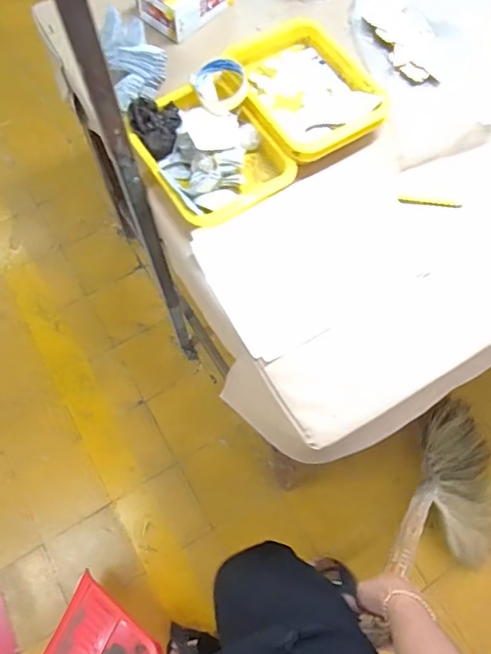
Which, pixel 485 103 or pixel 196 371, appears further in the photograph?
pixel 196 371

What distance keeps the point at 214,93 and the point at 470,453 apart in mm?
1116

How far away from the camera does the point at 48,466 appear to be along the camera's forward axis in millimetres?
1410

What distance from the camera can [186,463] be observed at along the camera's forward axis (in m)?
1.379

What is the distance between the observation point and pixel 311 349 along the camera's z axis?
2.323 ft

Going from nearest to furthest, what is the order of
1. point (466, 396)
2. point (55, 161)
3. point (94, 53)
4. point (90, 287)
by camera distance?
point (94, 53), point (466, 396), point (90, 287), point (55, 161)

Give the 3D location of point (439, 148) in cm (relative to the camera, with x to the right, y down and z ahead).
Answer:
(32.2, -29.8, 83.9)

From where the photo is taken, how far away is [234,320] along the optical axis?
0.721m

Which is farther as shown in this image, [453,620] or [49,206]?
[49,206]

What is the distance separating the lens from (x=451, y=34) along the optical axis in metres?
0.923

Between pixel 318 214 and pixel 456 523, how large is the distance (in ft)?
2.853

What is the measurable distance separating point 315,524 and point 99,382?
73.9 cm

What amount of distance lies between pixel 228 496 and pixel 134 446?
0.985 feet

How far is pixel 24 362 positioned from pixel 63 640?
754 mm

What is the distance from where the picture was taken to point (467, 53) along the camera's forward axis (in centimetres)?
91.2

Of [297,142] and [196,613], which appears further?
[196,613]

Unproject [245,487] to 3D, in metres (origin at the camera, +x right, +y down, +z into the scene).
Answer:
(-0.001, 0.424, 1.328)

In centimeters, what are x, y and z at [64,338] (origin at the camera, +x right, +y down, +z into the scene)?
(-55.5, 3.4, 154.5)

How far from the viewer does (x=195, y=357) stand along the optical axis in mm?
1509

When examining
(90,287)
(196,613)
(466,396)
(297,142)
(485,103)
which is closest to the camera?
(297,142)

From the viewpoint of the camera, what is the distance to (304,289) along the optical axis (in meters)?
0.740

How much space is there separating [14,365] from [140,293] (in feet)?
1.417

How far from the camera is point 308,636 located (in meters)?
0.492
